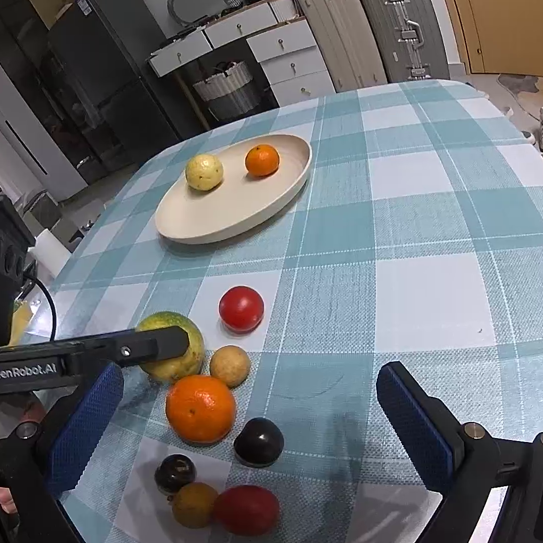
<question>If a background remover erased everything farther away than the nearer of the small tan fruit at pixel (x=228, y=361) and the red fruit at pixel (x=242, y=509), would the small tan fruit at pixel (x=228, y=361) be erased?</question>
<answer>yes</answer>
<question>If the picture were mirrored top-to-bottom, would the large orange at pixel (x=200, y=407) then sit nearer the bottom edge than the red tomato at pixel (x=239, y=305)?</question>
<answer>no</answer>
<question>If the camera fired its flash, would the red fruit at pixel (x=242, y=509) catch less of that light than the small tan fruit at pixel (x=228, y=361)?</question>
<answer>no</answer>
